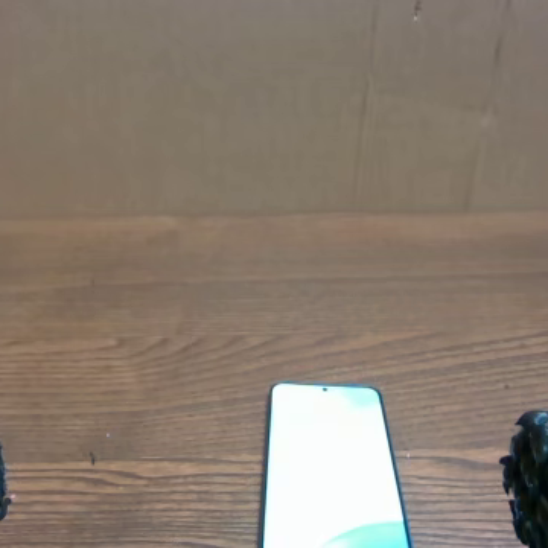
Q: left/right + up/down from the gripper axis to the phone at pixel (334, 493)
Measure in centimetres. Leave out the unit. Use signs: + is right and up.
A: (5.1, -15.3)
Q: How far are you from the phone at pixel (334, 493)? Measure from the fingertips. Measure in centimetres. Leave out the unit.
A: 20.0
